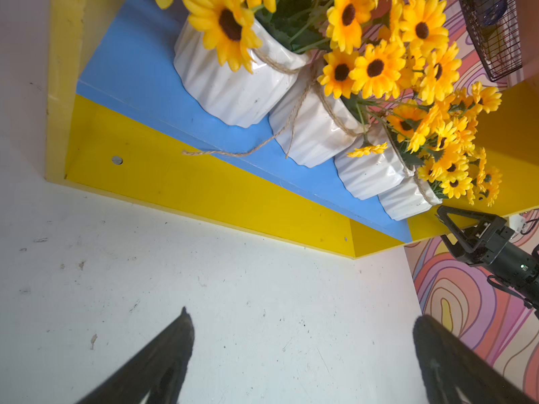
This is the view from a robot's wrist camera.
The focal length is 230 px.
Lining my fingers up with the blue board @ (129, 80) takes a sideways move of 11.7 cm left.
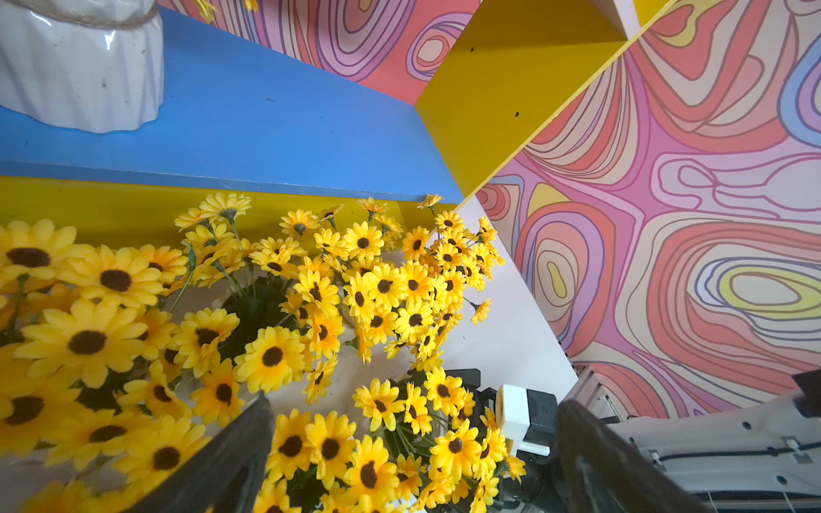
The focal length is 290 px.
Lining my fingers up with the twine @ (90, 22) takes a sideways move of 16.7 cm left.
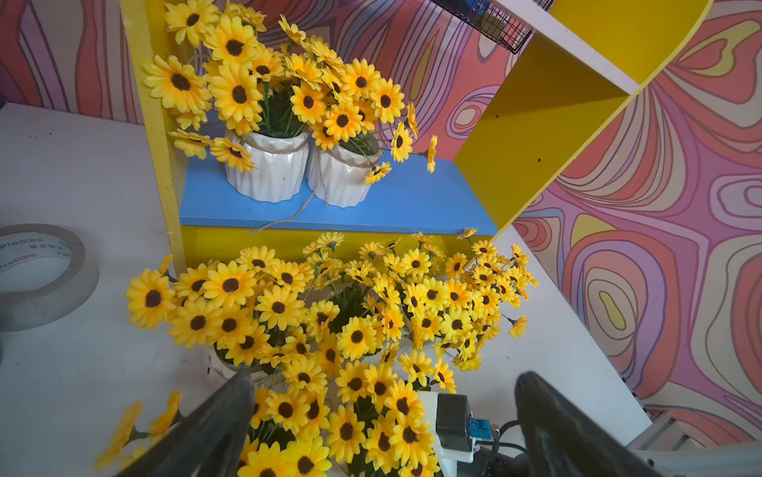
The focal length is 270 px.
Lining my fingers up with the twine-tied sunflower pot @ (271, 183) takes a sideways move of 12.6 cm left.
